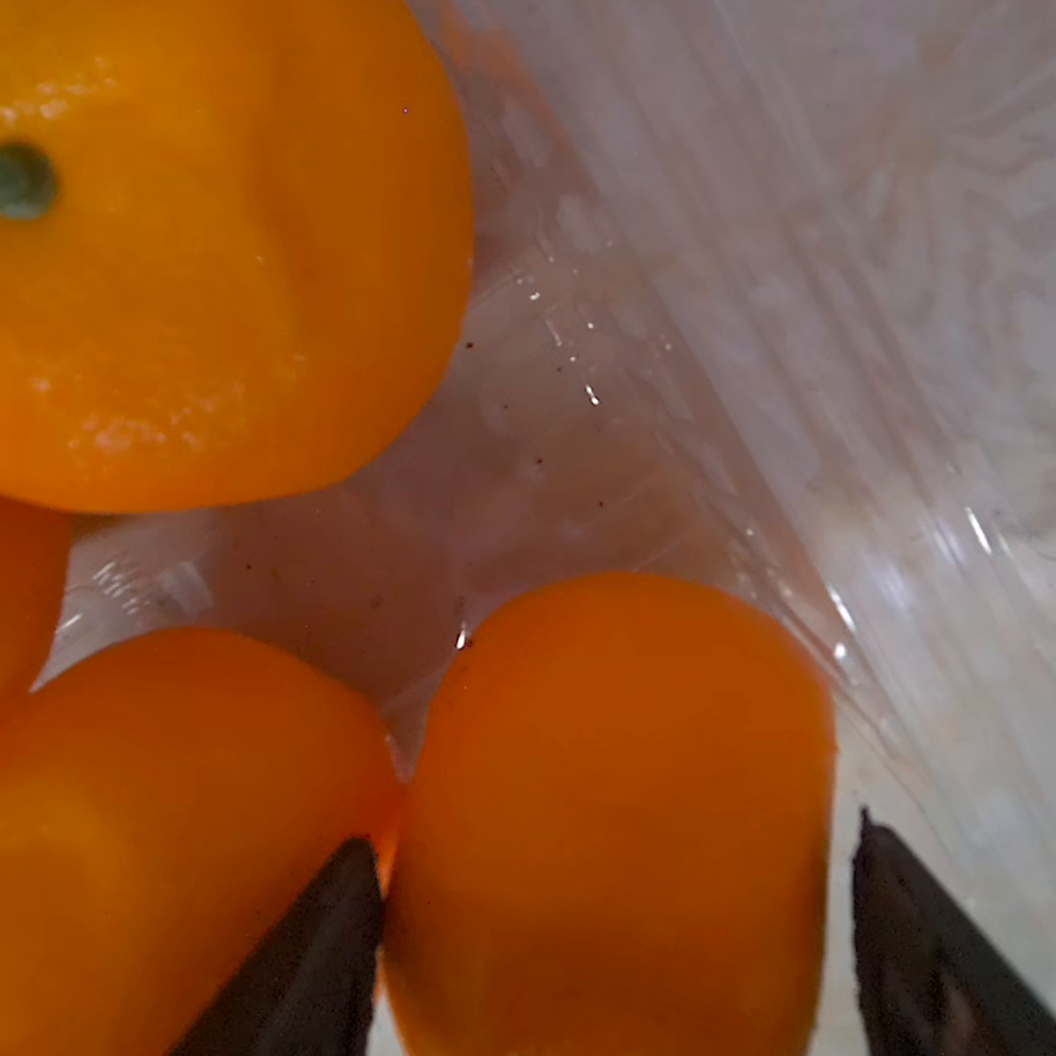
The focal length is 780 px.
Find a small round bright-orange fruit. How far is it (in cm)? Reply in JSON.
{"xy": [605, 902], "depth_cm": 8.4}
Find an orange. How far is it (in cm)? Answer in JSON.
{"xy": [105, 127], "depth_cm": 7.8}
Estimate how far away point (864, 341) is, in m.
0.149
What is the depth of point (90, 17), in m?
0.076
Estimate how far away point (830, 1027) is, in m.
0.185
